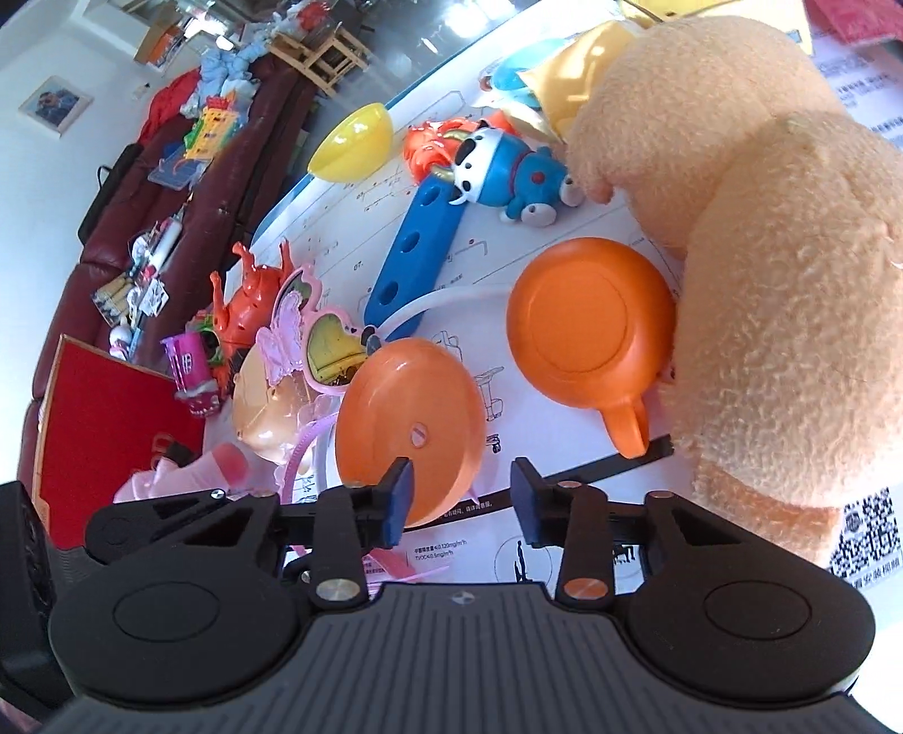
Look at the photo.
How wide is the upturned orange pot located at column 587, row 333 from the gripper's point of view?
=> 0.066 m
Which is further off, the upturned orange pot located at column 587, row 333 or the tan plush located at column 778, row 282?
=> The upturned orange pot
